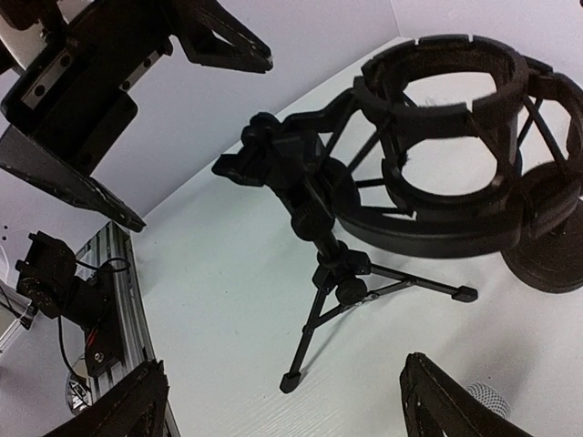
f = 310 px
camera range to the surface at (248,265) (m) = 0.362
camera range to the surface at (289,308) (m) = 0.303
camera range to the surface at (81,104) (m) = 0.137
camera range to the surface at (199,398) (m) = 0.275
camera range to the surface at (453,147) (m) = 0.338
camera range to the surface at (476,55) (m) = 0.082
